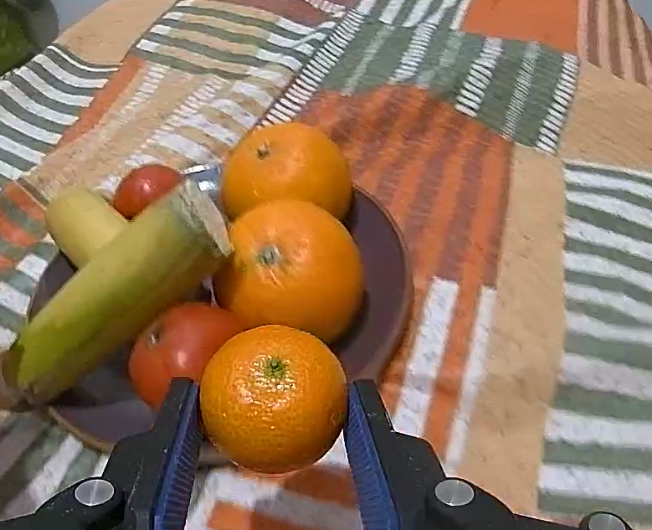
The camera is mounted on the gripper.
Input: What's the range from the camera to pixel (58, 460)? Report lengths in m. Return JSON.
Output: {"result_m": 0.19}
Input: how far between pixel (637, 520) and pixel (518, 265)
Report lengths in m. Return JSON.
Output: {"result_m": 0.13}
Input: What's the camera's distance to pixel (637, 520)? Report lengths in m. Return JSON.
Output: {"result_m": 0.16}
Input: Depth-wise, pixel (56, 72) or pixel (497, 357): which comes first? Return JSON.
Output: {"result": "pixel (497, 357)"}
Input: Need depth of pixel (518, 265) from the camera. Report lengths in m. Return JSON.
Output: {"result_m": 0.25}
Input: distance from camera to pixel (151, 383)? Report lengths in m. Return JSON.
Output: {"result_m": 0.17}
